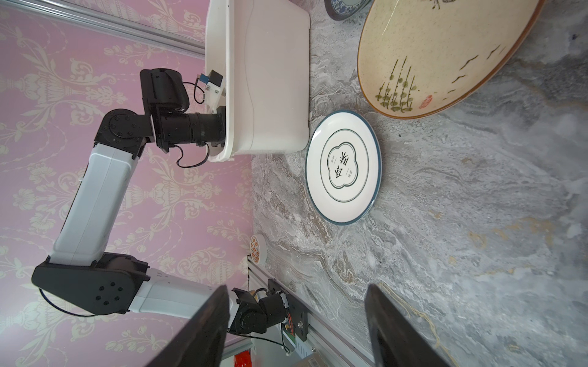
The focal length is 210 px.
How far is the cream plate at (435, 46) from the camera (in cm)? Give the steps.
Actual span: about 16.4 cm
Edge pixels: (357, 59), (507, 59)
Apparent span = 507 - 357 = 150 px
Depth = focal length * actual span / apparent span = 210 * 16.4 / 150 = 23.0 cm
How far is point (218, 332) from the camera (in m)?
0.085
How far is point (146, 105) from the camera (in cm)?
36.8
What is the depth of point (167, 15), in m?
0.624
